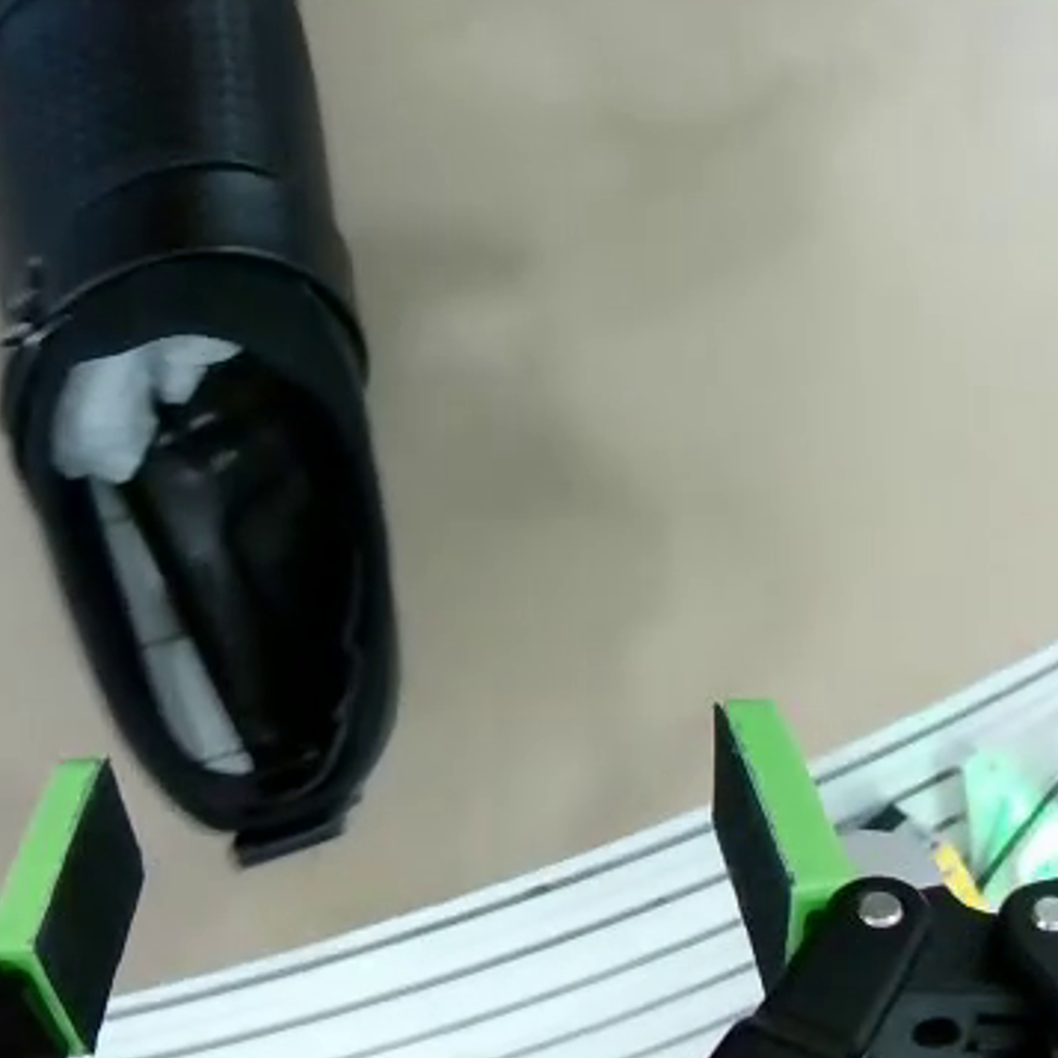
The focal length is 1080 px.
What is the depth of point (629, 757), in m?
0.32
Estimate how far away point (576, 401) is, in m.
0.30
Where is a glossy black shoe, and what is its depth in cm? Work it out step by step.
Position in the image: (149, 143)
Opposite edges: (3, 333), (351, 292)
Apparent size = sqrt((351 - 3)**2 + (333 - 292)**2) = 350 px
True size ~ 7.3 cm
Depth = focal length * true size / apparent size = 1080 * 7.3 / 350 = 22.5 cm
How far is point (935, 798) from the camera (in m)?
0.49
